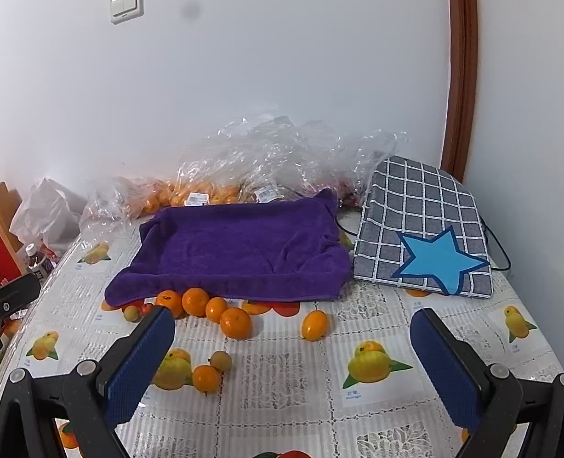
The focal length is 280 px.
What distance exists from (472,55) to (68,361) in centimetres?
100.0

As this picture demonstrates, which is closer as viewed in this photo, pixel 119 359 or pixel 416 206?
pixel 119 359

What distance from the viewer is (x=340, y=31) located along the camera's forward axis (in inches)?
20.32

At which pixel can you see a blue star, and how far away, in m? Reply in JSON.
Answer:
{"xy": [420, 243], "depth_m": 0.444}

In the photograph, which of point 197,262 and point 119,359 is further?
point 197,262

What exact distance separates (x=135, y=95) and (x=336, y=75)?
0.491 metres

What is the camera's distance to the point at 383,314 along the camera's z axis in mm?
363

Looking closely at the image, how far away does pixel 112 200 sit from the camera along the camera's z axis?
561mm

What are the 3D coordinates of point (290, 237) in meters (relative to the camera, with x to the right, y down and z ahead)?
(0.016, 0.015, 0.517)

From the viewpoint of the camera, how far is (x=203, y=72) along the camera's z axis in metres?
0.565

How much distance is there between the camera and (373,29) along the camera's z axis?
0.509 m

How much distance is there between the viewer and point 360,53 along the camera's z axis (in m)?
0.545

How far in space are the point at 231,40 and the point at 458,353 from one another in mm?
673

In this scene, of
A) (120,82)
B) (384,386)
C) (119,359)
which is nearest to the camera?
(119,359)

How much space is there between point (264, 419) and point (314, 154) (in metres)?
0.478

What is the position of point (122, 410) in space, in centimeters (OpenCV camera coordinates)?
(-4.8, 5.4, 6.2)

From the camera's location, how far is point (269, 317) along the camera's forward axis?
0.375 m

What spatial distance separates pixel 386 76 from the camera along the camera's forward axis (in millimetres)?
572
